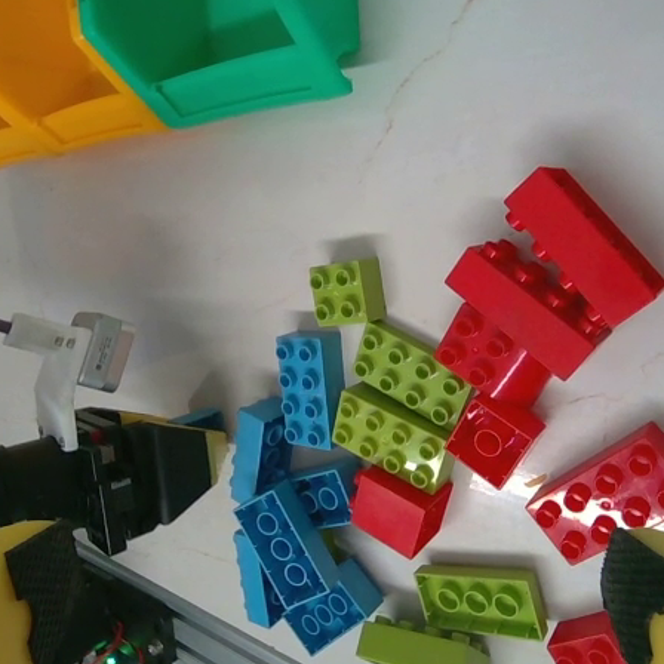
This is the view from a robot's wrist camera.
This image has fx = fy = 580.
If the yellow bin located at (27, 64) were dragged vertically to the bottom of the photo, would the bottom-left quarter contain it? yes
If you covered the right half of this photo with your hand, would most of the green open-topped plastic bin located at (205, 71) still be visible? yes
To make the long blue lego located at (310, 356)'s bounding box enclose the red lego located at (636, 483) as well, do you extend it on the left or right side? right
